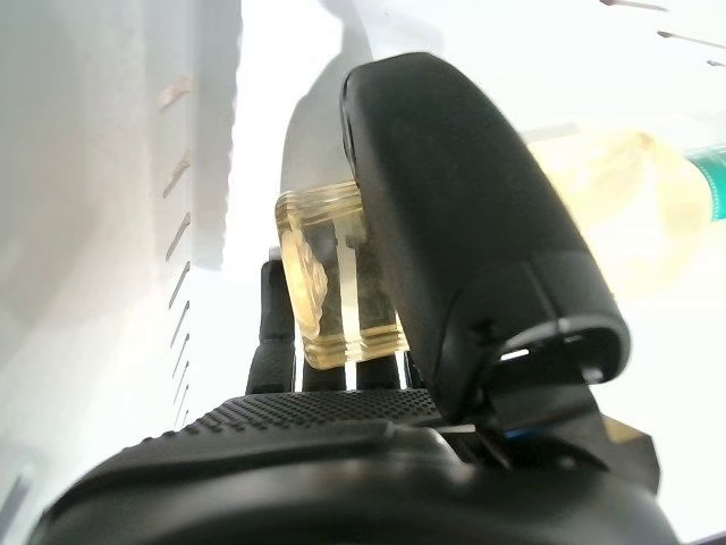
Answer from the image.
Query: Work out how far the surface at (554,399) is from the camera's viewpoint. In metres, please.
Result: 0.047
